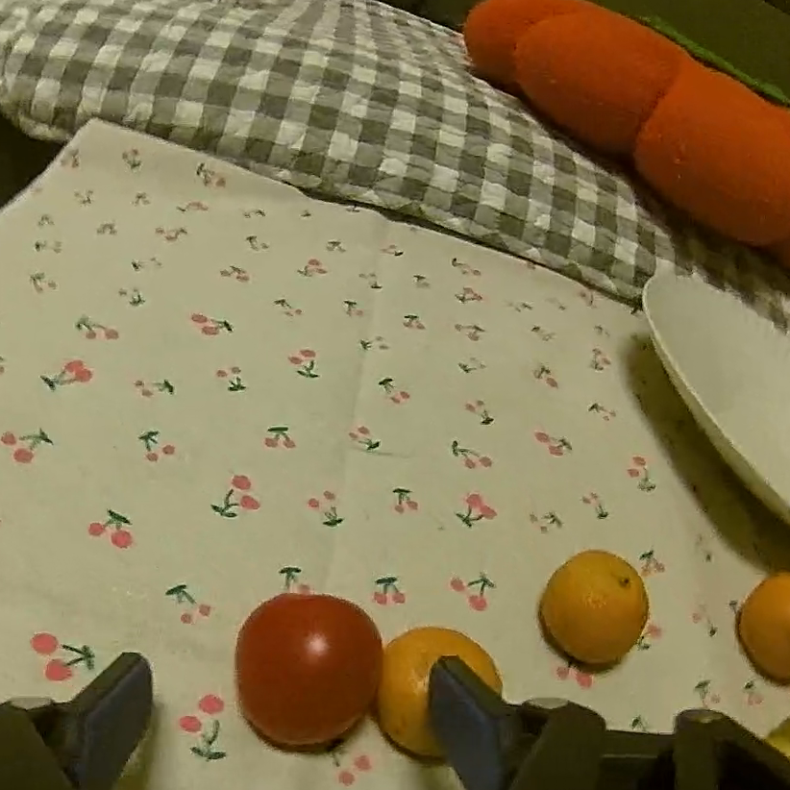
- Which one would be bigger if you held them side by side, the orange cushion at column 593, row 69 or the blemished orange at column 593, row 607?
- the orange cushion
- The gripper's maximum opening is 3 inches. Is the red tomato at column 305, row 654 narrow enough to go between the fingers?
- yes
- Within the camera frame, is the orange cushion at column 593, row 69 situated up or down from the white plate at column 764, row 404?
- up
